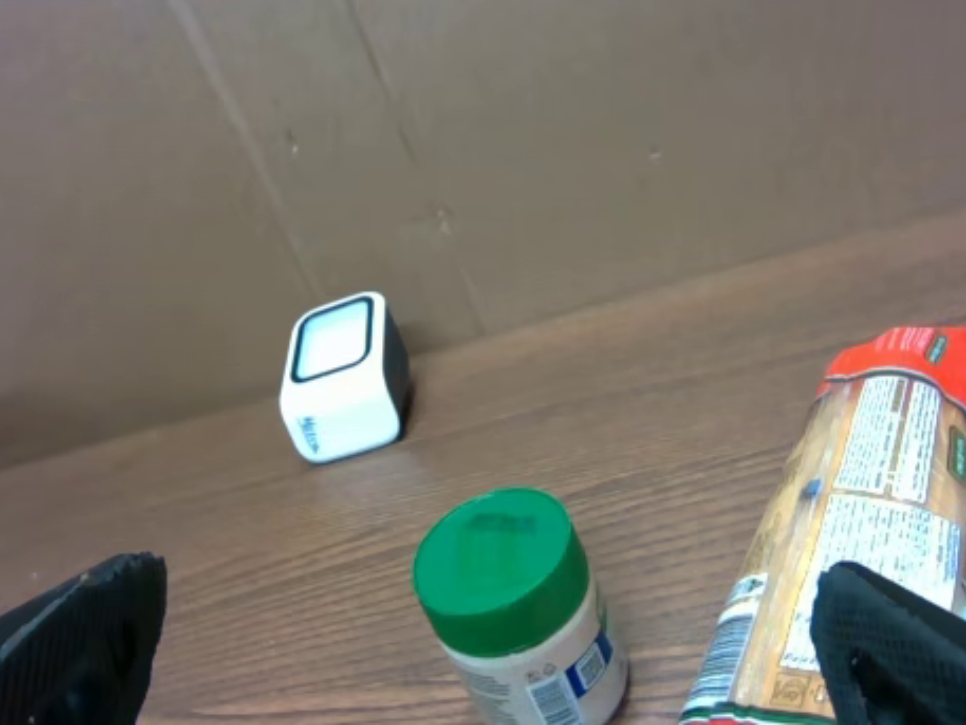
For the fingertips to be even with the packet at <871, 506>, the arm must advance 13.9 cm.
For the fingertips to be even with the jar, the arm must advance 11.2 cm.
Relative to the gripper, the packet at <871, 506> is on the right.
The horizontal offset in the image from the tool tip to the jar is 0.5 cm to the right.
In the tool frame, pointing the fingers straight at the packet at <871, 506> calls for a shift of 14.4 cm to the right and 9.3 cm down.
